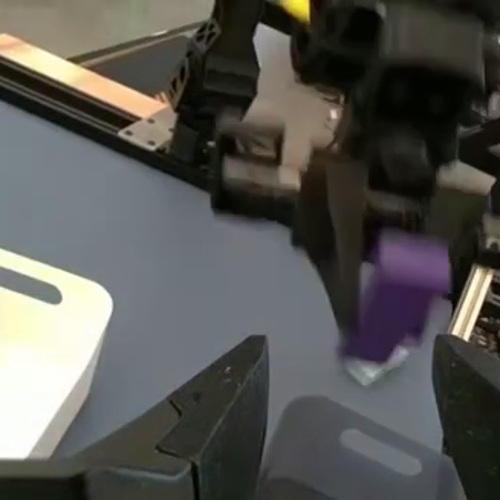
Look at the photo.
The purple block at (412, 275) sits 79 millimetres from the gripper's fingertips.
